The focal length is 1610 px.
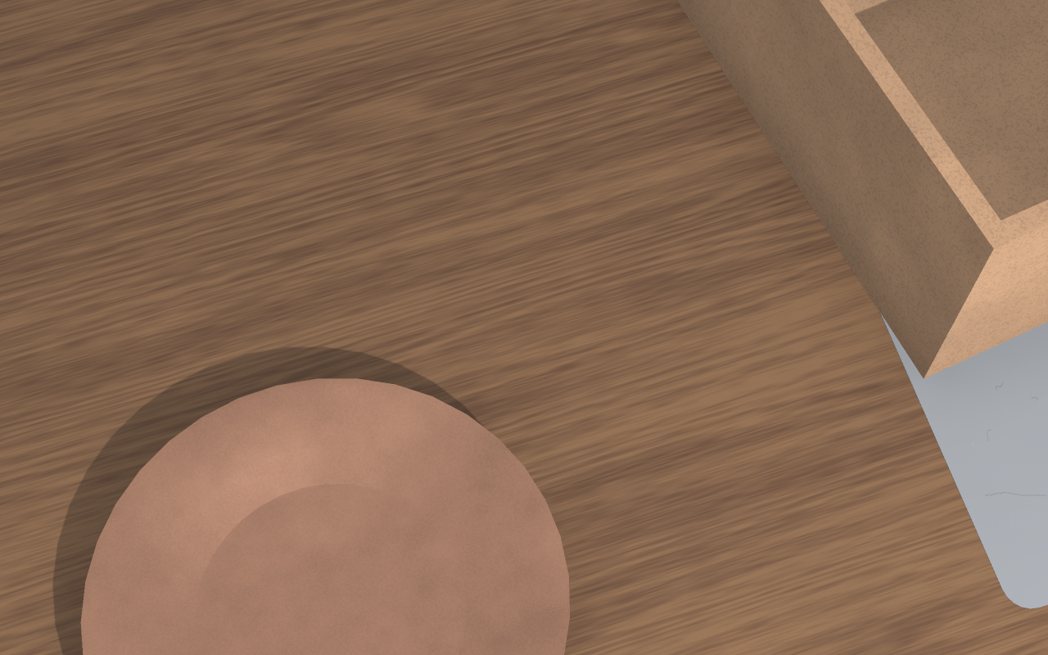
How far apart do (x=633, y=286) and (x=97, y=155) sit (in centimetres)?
26.8

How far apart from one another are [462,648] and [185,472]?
141mm

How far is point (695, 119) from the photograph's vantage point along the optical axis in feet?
2.611

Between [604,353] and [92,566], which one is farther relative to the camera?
[604,353]

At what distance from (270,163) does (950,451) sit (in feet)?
1.139

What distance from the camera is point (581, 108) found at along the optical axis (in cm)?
79.8

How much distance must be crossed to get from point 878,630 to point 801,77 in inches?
9.70

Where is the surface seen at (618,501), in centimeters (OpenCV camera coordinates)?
(4.1, 7.6, 70.5)

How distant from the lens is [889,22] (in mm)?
819

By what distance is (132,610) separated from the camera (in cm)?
66.8

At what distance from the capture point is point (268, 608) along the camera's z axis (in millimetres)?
679

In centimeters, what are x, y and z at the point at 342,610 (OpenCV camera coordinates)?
(-7.6, 11.9, 67.9)

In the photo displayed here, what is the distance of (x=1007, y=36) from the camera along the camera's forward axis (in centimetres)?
81.6

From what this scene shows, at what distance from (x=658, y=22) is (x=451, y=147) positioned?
0.129 metres

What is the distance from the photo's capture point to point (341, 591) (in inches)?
26.86

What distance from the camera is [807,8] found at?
27.27 inches

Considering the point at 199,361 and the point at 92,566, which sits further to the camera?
the point at 199,361

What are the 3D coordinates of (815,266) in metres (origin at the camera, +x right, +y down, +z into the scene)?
(0.138, -0.029, 0.759)

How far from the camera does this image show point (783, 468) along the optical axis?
71.3 cm

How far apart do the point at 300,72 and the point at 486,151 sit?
10.5 centimetres
